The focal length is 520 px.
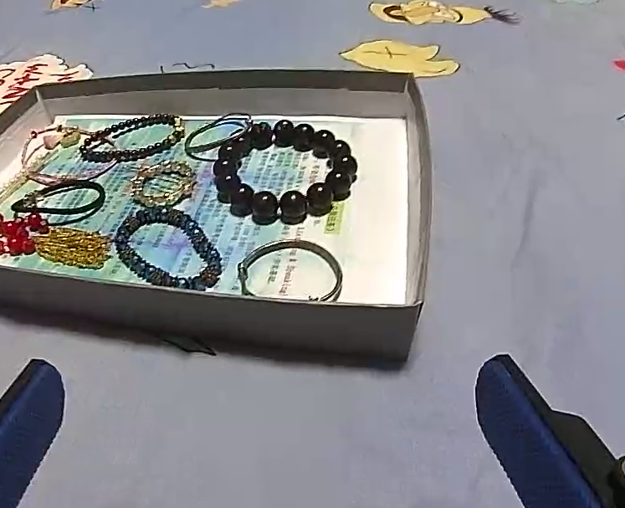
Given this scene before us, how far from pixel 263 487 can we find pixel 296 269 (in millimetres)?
108

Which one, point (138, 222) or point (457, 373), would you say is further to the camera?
point (138, 222)

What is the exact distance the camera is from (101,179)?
0.307 metres

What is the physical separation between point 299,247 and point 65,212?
142 millimetres

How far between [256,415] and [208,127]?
217mm

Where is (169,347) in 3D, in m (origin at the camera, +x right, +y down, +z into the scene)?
(-0.060, 0.040, 0.211)

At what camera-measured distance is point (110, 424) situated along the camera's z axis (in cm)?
18.3

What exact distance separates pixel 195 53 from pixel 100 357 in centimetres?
32.7

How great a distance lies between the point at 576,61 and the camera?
40.3 centimetres

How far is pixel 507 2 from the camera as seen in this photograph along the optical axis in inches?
20.51

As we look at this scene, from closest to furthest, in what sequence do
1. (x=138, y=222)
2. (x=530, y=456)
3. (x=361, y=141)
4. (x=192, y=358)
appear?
(x=530, y=456) < (x=192, y=358) < (x=138, y=222) < (x=361, y=141)

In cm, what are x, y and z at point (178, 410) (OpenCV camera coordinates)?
(-5.1, 6.1, 18.9)

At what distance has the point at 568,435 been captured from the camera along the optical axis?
0.247ft

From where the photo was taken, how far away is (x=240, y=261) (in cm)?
25.0

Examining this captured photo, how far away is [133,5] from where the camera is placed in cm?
56.9

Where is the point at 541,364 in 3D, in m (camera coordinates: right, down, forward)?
(0.095, 0.046, 0.196)

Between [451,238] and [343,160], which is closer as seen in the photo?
[451,238]

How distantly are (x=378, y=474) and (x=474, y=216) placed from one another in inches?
5.78

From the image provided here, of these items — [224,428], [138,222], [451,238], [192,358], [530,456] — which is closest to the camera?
[530,456]

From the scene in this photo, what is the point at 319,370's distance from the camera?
202 millimetres

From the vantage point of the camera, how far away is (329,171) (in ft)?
0.978

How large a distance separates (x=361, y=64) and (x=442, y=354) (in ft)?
0.899

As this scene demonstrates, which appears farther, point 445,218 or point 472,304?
point 445,218
